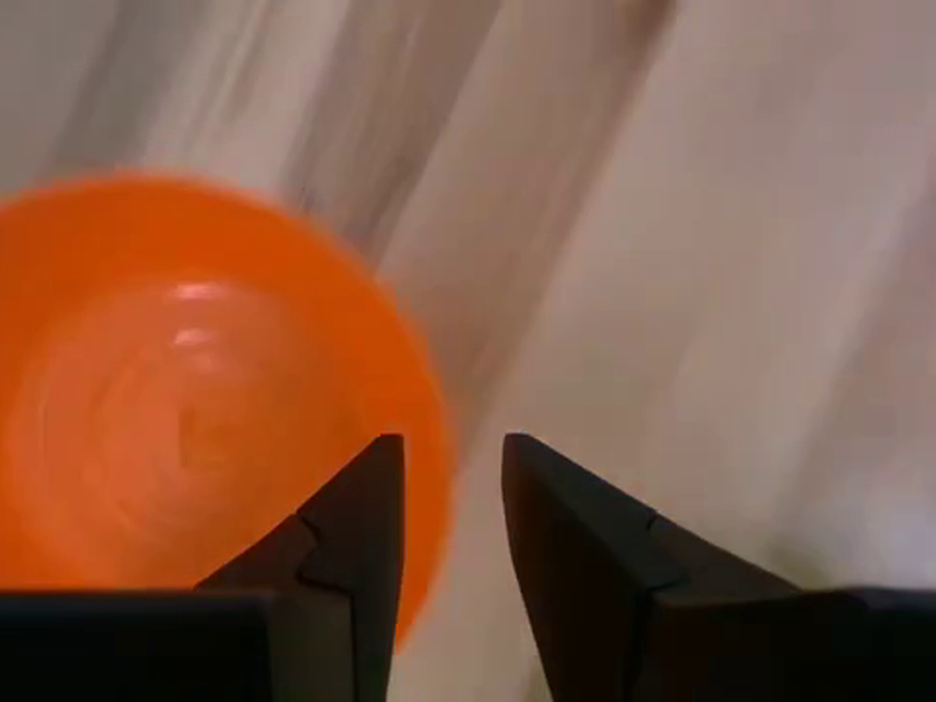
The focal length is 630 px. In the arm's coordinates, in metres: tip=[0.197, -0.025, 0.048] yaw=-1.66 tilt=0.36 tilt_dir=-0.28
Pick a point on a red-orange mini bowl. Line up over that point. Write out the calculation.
Red-orange mini bowl: pixel (133, 357)
Where the gripper would land: (421, 428)
Error right in the picture ≈ -0.074 m
Error up in the picture ≈ 0.018 m
Picture right, in the arm's axes = (cos(yaw), sin(yaw)) = (cos(-1.66), sin(-1.66)) = (-0.089, -0.996)
Picture up, in the arm's axes = (-sin(yaw), cos(yaw)) = (0.996, -0.089)
Move = error right * picture right + error up * picture up = -0.074 * (-0.089, -0.996) + 0.018 * (0.996, -0.089) = (0.025, 0.072) m
Target = tip + move = (0.197, -0.025) + (0.025, 0.072) = (0.222, 0.047) m
Distance to move = sqrt(0.025^2 + 0.072^2) = 0.076 m
Already lined up (within 0.02 m)? 0.076 >= 0.02, so no
